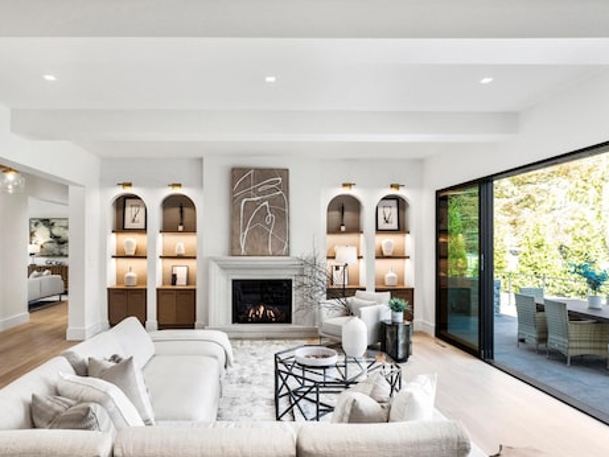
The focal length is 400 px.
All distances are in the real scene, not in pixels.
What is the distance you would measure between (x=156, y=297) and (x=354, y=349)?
13.2 ft

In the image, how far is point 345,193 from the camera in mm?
6791

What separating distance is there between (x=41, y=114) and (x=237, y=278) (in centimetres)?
341

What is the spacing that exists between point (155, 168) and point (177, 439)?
5770mm

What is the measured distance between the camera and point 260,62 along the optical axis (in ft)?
8.24

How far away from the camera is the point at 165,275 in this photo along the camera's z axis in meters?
6.70

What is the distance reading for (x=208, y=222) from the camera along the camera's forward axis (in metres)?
6.18

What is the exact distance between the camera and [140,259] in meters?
6.66

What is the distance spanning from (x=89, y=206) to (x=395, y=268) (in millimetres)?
5158

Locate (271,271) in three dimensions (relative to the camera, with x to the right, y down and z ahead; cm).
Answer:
(-54, 68, 624)

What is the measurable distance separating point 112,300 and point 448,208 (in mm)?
5480

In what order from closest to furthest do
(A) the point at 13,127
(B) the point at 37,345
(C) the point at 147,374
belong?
(C) the point at 147,374 < (A) the point at 13,127 < (B) the point at 37,345

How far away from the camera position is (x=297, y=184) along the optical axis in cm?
642

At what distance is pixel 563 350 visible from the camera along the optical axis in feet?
16.2

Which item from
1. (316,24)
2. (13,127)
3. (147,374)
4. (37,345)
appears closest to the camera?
(316,24)

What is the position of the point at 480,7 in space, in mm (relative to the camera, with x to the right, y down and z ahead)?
(951, -1212, 2377)

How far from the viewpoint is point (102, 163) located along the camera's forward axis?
20.7 feet

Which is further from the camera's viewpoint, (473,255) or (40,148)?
(473,255)

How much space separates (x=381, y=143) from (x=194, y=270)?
12.0 feet

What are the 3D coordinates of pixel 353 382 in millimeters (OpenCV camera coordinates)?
(333, 1081, 2815)

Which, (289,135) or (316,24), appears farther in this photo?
(289,135)

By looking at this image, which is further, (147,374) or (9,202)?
(9,202)

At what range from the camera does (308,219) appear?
642 centimetres
